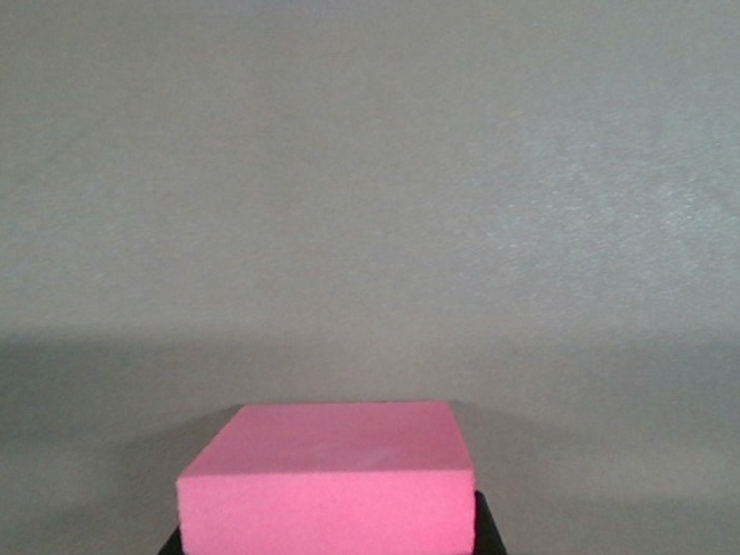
- What is the depth value of point (325, 231)?
- Depth: 18.7 centimetres.
- Report the point-to-point distance between point (385, 438) and point (315, 471).
- roughly 2.7 centimetres
- From the camera's point of view, which is nearer: point (328, 217) or point (385, 438)?
- Point (385, 438) is nearer.
- Between point (315, 471) and point (494, 503), which is further from where the shot was taken?
- Point (494, 503), it's more distant.
- From this vantage point, how far off is point (209, 212)?
- Depth: 18.7 centimetres.
